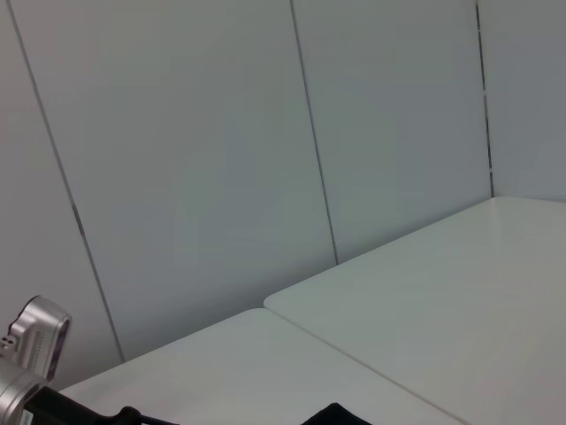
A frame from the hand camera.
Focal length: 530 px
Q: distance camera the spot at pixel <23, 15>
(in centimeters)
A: 68.0 cm
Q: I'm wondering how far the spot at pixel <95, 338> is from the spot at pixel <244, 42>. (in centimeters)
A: 49.4 cm
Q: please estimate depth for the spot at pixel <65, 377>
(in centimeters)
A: 77.8 cm
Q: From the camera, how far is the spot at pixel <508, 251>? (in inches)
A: 33.4 in
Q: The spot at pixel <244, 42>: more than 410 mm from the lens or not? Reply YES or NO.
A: YES
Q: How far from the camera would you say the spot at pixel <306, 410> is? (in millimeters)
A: 567 mm
